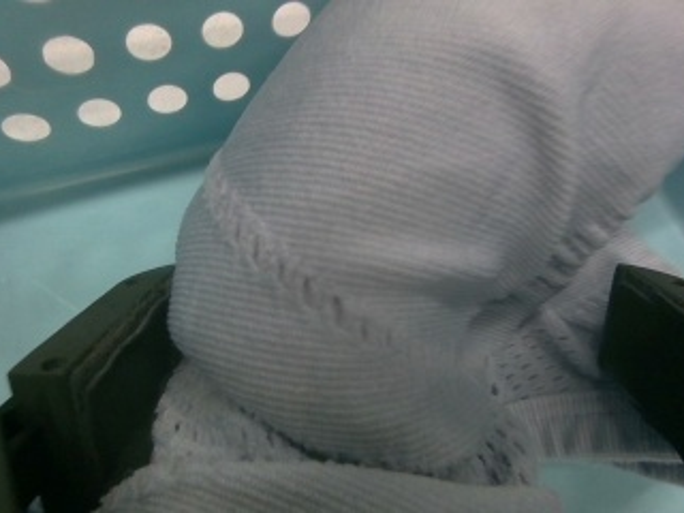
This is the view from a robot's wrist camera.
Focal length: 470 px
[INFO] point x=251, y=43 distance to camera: 10.2 centimeters
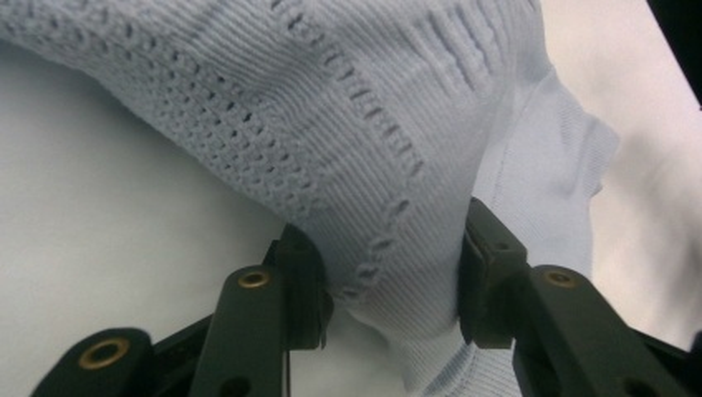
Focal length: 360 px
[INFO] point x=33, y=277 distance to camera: 7.9 centimeters
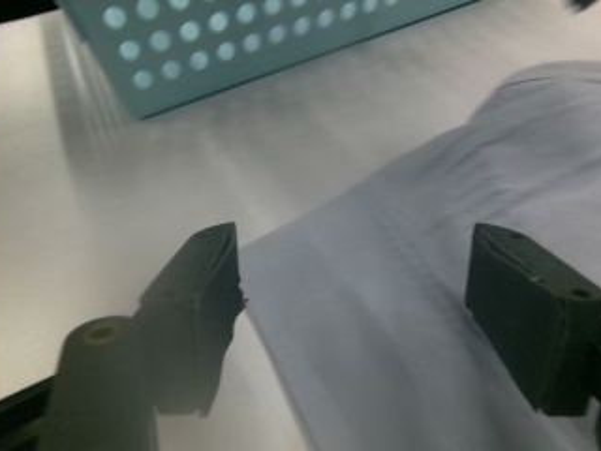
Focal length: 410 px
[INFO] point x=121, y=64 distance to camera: 20.0 centimeters
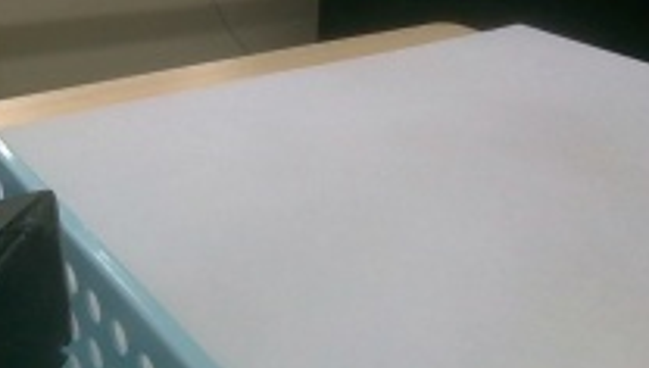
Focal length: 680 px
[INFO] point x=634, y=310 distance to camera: 31.1 centimeters
